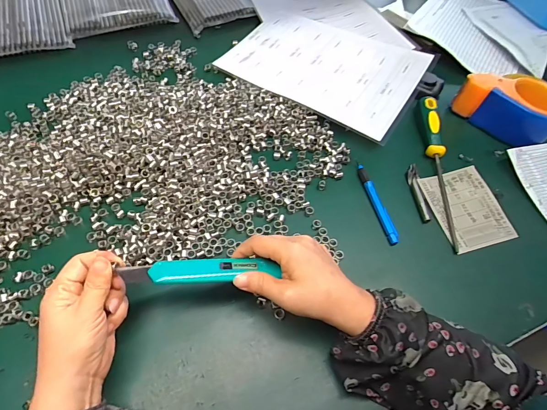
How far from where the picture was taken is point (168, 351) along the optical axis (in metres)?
0.338

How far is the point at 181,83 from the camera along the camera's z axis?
53.3cm

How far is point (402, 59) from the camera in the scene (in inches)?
22.26

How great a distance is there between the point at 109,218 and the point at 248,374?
0.792ft

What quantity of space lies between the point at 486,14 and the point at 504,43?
3.87 inches

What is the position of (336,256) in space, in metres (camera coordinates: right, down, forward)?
(0.074, 0.060, 0.395)

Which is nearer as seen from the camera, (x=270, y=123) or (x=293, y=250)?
(x=293, y=250)

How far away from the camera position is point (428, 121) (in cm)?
50.8

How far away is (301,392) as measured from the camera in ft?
1.068

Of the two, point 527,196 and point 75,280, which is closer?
point 75,280

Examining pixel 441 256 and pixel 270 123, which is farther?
pixel 270 123

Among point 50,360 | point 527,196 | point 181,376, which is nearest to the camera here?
point 50,360

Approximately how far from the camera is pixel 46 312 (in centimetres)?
27.0

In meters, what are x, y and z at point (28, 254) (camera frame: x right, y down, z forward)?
(-0.275, 0.056, 0.380)

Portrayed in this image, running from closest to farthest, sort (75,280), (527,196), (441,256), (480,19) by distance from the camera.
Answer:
1. (75,280)
2. (441,256)
3. (527,196)
4. (480,19)

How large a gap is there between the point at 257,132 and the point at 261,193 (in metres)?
0.103

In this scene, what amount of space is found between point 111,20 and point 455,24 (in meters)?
0.676

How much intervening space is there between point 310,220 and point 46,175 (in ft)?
1.070

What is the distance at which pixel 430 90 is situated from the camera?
547mm

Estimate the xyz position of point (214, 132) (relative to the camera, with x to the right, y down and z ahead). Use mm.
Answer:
(-81, -99, 464)

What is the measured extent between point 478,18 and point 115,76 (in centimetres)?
73.4

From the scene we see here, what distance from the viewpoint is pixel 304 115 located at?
19.96 inches

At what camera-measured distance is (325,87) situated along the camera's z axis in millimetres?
527
